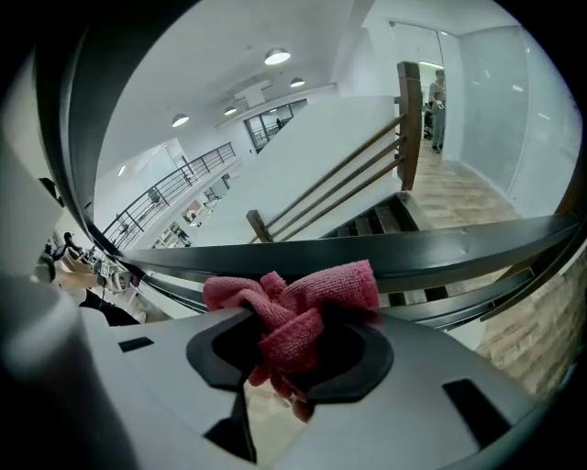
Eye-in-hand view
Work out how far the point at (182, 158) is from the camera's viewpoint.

458.7 centimetres

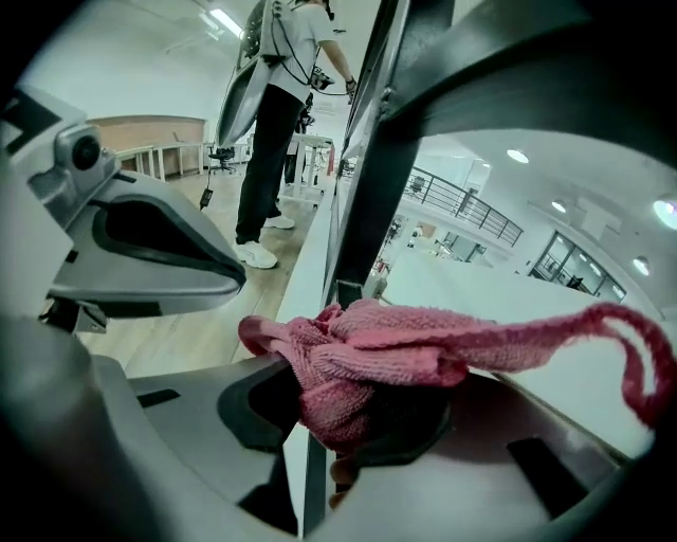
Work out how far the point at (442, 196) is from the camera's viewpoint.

417.7 centimetres

